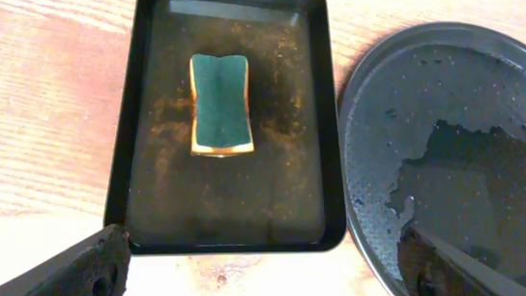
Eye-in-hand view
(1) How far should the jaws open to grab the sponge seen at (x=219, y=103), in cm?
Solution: 4.8
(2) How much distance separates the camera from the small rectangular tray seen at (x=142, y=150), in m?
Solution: 0.279
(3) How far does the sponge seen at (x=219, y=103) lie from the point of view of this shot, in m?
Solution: 0.279
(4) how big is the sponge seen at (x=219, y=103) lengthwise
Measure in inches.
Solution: 3.6
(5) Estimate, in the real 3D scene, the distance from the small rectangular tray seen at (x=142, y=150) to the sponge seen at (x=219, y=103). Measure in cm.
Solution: 8.0
